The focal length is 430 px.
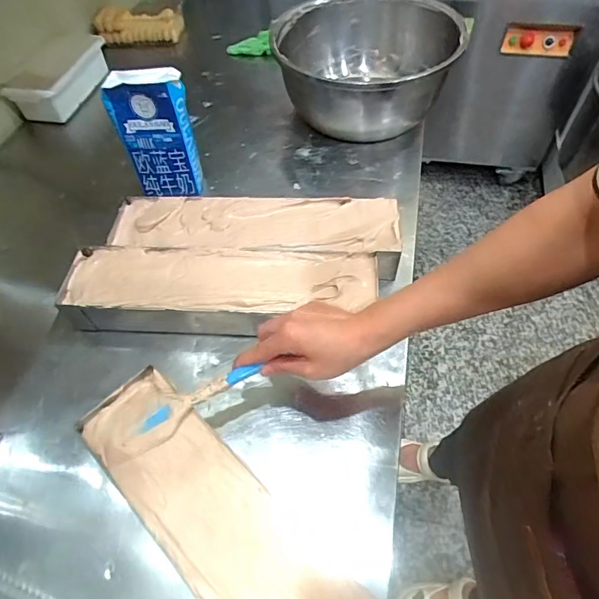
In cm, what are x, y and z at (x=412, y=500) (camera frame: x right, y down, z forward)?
(30.7, 54.6, 117.1)

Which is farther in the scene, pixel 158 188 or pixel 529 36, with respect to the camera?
pixel 529 36

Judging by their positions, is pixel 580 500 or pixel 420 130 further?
pixel 420 130

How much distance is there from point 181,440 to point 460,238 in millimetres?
1543

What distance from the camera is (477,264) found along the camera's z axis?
375 mm

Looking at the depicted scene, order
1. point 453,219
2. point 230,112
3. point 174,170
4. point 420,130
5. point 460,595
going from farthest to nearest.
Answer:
point 453,219 > point 460,595 > point 230,112 > point 420,130 > point 174,170

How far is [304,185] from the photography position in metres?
0.739

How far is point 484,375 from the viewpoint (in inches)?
54.05

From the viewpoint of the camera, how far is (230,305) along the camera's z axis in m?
0.526

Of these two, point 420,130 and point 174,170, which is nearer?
point 174,170

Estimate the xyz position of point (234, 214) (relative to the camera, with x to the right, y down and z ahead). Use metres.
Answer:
(-0.094, -0.124, 0.623)

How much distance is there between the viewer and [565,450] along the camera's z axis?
36.4cm

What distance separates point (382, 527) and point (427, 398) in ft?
3.181

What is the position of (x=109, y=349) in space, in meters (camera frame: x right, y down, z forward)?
(-0.255, 0.066, 0.577)

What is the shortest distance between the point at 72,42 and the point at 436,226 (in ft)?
4.491

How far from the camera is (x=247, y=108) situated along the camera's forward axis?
909mm

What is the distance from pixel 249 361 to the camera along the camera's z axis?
1.463ft

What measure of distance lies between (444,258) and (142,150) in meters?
1.291

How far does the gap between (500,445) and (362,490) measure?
7.38 inches

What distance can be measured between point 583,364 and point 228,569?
0.382 metres

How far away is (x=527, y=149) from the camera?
1.714 meters

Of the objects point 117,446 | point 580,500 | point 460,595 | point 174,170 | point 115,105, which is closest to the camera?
point 580,500

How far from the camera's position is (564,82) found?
4.918ft
